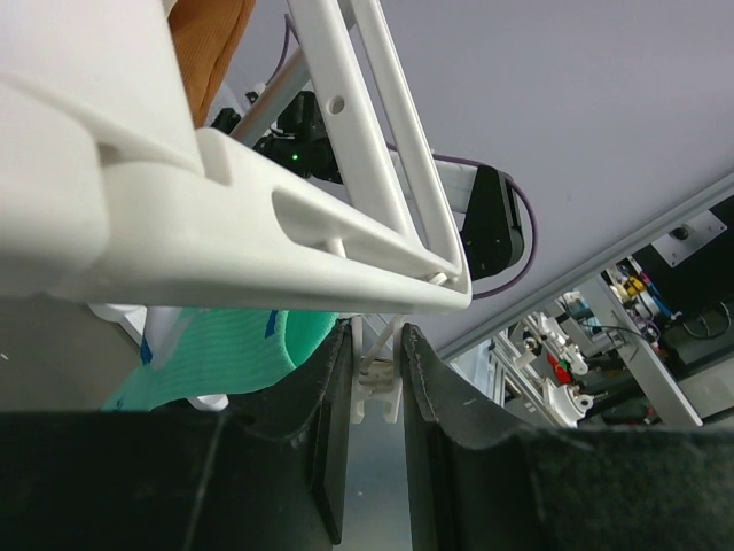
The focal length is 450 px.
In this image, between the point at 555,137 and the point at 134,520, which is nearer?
the point at 134,520

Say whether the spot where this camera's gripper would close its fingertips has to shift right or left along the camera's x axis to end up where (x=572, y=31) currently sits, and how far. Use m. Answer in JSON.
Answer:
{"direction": "right", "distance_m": 0.310}

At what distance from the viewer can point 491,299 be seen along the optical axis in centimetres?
87.8

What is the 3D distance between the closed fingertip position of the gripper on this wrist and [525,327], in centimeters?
136.0

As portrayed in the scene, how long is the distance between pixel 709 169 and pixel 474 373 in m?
0.679

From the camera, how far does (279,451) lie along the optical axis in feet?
0.113

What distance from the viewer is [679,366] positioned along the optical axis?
3.998 m

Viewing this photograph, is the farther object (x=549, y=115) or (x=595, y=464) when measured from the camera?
(x=549, y=115)

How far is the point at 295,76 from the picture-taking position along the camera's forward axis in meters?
0.355

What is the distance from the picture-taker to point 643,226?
0.761 m

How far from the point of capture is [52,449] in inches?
1.30

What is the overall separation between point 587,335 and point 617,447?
3.403 ft

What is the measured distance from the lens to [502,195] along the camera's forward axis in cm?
50.5

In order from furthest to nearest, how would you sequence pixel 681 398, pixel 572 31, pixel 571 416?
pixel 571 416 > pixel 681 398 > pixel 572 31

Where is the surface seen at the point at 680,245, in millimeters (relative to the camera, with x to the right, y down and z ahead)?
(573, -58, 825)

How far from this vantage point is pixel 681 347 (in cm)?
402.6

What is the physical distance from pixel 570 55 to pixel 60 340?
802mm

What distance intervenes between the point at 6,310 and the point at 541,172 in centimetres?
77.0

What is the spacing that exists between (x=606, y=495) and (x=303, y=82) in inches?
14.95

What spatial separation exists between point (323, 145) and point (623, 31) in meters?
0.492

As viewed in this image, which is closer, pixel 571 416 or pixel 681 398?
pixel 681 398

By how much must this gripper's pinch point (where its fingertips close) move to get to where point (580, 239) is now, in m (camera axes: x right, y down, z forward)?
(0.371, -0.085, 0.647)

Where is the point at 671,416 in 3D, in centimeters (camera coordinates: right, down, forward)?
(58.3, 27.3, 86.5)

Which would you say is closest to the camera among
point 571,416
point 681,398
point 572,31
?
point 572,31

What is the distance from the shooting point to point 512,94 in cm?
74.2

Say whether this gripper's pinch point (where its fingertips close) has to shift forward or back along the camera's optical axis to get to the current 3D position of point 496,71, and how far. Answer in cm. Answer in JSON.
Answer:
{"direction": "forward", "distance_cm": 58.6}

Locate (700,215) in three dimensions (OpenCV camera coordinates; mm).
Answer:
(594, -111, 803)
